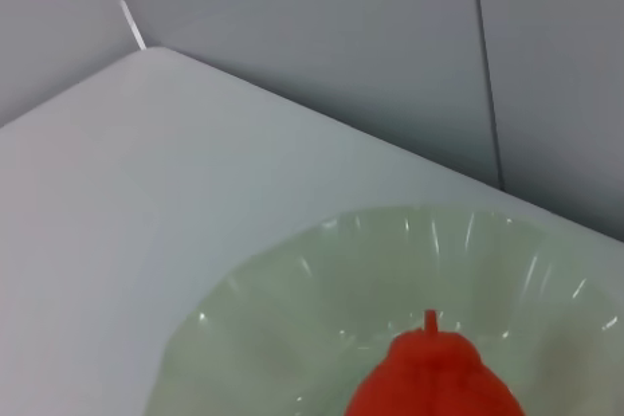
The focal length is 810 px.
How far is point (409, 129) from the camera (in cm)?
58.8
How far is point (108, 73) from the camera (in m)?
0.74
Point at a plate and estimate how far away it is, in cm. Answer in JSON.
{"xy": [265, 367], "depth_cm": 41.9}
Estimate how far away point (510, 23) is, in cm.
45.6
